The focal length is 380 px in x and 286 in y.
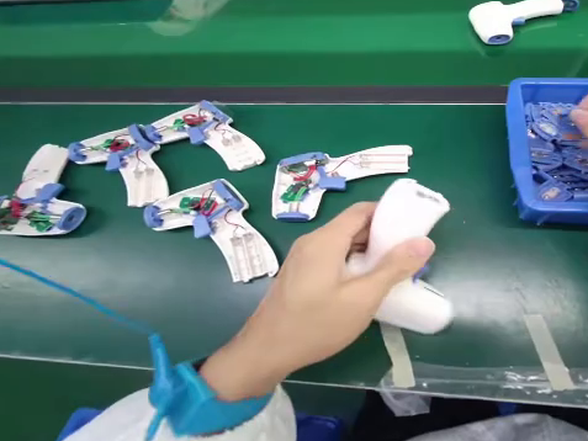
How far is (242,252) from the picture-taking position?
39.6 cm

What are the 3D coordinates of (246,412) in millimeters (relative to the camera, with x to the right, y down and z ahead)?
(-19, 123, 244)

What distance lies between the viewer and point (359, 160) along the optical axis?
390 mm

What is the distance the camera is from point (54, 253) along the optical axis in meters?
0.470

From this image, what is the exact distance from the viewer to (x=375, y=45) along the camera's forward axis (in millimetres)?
1030

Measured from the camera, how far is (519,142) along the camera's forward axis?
0.287m

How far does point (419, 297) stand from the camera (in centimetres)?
29.2

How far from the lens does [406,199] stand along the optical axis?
23.2 centimetres

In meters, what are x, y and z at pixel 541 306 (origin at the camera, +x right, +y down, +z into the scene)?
(0.198, 0.095, 0.306)

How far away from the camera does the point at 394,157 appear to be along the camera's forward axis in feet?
1.258

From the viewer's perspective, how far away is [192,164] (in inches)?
18.45
